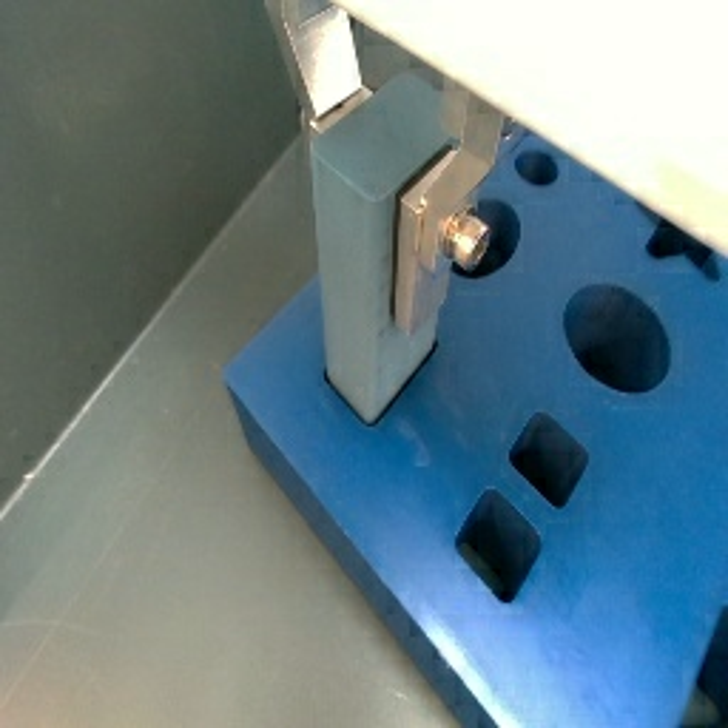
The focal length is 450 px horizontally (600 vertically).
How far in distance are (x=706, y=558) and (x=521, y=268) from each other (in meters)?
0.106

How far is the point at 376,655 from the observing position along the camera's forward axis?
0.180m

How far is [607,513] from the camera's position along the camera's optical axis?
0.504 ft

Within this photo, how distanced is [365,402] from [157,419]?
12.5cm

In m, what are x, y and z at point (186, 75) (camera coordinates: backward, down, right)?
(-0.237, -0.116, -0.091)

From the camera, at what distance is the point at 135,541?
201 mm

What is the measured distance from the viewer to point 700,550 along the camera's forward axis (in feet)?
0.486

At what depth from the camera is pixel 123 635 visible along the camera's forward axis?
0.604 ft

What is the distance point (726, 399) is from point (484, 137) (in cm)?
14.5

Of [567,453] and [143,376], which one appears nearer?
[567,453]

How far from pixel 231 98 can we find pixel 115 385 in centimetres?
14.2

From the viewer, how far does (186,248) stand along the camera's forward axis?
26.3 cm

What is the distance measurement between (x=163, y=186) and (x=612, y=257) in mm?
230

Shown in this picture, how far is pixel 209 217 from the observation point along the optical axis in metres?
0.271

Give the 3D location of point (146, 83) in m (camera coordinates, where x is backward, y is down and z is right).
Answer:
(-0.220, -0.105, -0.105)

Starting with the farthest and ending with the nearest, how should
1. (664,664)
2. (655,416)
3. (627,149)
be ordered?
(655,416)
(664,664)
(627,149)

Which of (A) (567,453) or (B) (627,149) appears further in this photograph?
(A) (567,453)

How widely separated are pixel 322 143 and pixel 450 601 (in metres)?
0.111

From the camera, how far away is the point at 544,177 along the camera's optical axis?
24.0cm

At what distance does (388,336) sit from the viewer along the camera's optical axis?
0.473 feet

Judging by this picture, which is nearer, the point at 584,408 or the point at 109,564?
the point at 584,408

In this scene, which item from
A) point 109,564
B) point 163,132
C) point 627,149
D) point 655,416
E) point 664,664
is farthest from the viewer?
point 163,132

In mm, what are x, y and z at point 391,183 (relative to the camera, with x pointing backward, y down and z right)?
(-108, -33, 9)
